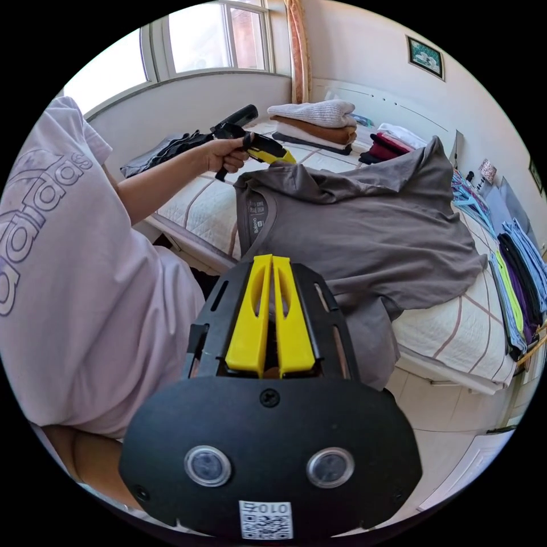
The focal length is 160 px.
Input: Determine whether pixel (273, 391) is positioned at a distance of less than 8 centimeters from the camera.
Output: yes
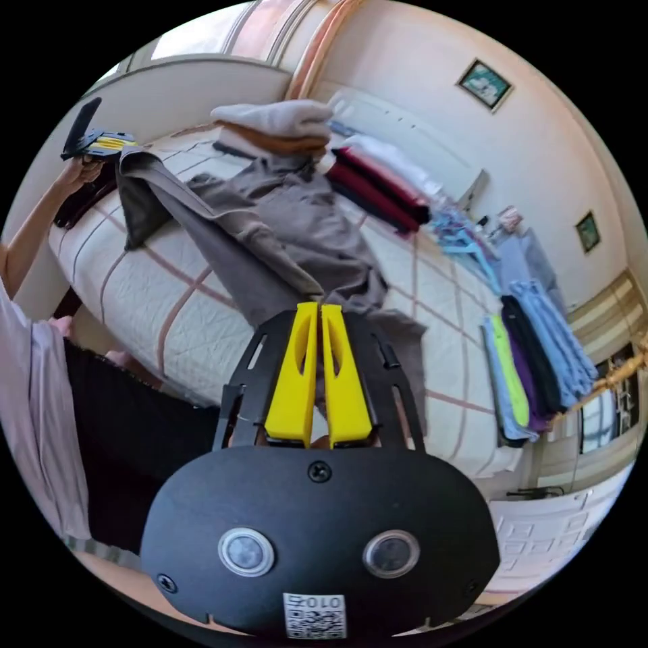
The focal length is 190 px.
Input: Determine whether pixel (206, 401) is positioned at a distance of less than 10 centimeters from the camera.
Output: no
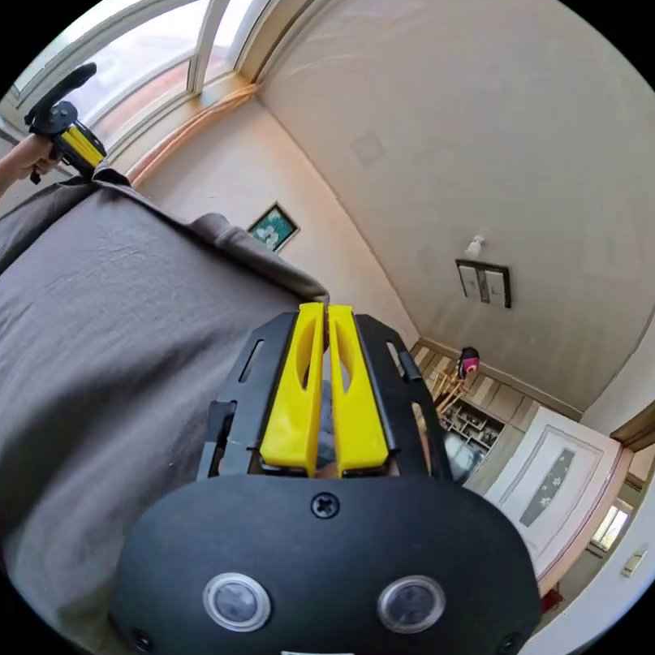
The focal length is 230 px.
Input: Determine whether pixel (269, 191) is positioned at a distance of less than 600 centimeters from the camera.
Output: yes
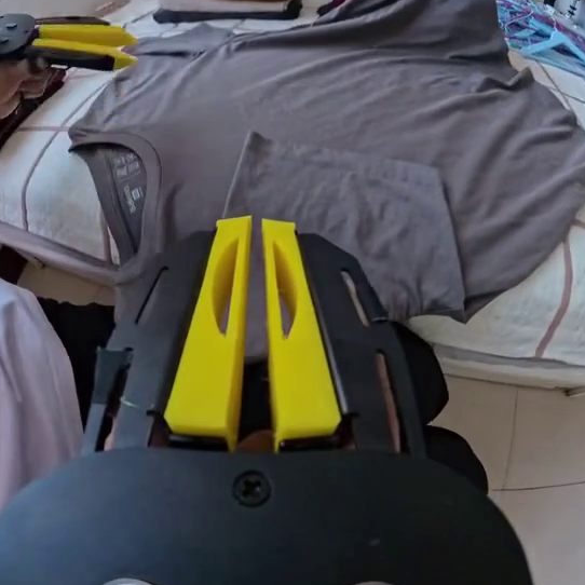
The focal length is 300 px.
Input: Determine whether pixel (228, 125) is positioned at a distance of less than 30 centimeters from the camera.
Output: no
